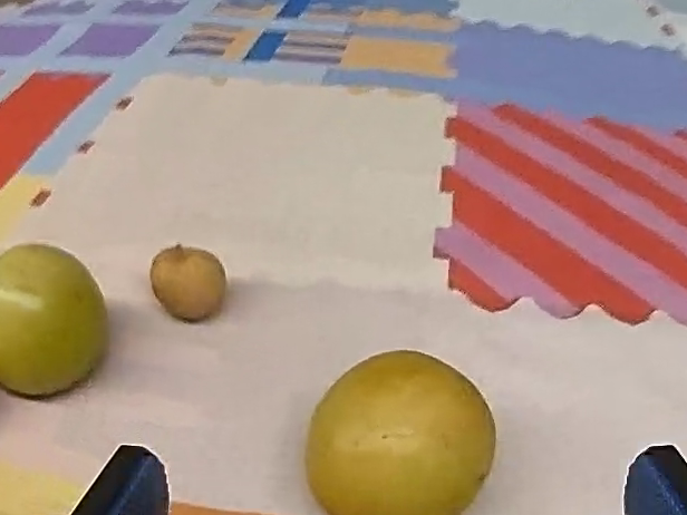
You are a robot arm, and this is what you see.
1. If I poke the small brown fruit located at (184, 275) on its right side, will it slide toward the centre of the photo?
No
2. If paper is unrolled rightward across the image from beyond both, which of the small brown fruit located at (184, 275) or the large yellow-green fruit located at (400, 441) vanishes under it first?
The small brown fruit
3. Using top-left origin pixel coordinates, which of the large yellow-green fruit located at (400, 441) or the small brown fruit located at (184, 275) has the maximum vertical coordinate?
The large yellow-green fruit
